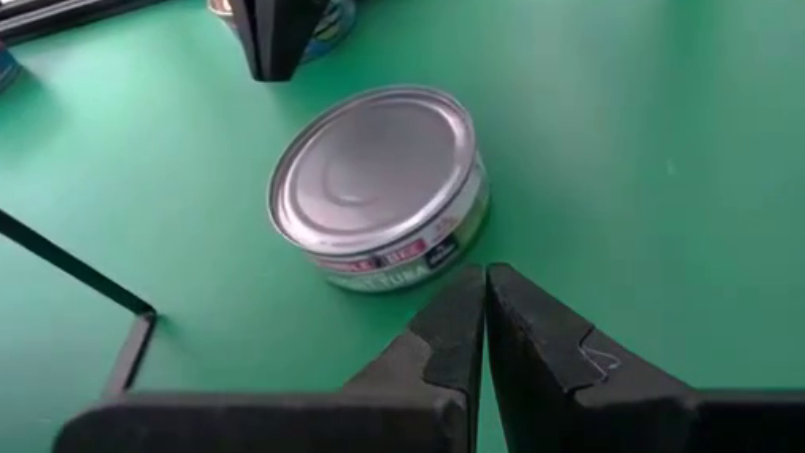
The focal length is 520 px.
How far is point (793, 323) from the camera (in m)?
0.150
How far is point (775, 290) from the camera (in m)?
0.158
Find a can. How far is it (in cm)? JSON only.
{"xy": [380, 189], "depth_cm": 18.7}
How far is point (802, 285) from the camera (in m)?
0.156
